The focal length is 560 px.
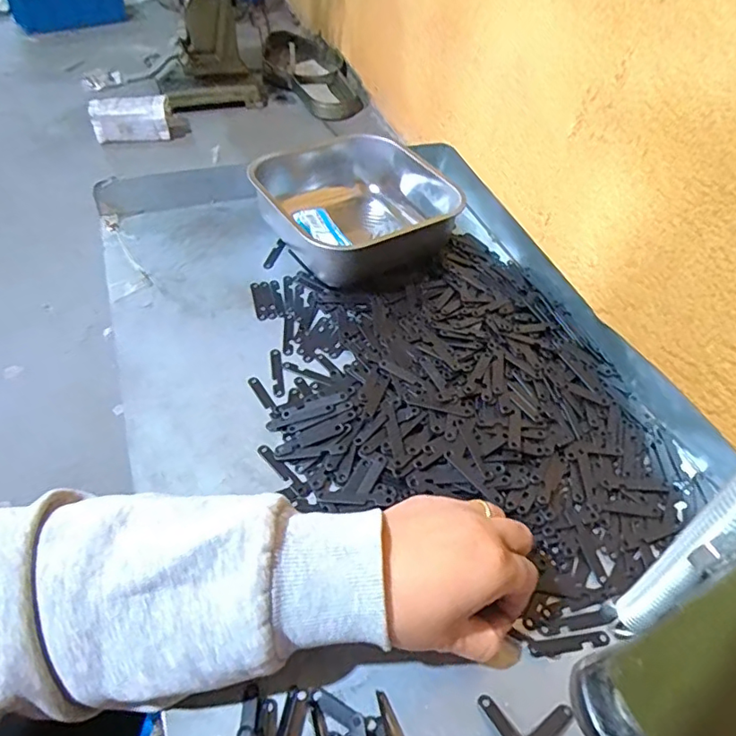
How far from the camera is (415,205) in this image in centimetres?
61.7

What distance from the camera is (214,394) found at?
43.8 centimetres

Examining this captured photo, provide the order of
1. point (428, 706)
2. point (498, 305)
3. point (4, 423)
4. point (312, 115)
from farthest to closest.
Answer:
point (312, 115), point (4, 423), point (498, 305), point (428, 706)

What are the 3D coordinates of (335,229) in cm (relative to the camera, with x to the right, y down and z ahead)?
(-3.4, -14.3, 57.9)

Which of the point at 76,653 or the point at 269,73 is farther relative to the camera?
the point at 269,73

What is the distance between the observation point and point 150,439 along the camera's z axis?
1.343 feet

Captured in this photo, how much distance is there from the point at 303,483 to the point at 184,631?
0.140m

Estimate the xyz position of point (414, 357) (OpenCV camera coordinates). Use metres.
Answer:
(0.038, -0.009, 0.462)

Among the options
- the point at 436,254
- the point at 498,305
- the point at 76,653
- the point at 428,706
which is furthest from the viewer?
the point at 436,254

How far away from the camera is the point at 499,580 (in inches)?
11.12

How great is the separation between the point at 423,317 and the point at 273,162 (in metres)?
0.235

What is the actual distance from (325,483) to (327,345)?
138 millimetres

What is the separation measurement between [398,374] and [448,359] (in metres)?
0.044

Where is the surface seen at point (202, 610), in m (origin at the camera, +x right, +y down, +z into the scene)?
(-0.078, 0.114, 0.264)

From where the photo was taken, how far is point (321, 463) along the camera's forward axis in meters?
0.396

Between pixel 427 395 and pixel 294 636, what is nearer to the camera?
pixel 294 636

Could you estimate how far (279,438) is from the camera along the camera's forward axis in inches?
16.34

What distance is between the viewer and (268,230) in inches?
22.80

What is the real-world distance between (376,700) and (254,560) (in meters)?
0.115

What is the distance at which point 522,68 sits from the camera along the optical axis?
158.7 cm

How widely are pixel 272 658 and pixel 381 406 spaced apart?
0.200 m

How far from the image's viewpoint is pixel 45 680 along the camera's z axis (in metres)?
0.262

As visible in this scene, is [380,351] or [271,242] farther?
[271,242]
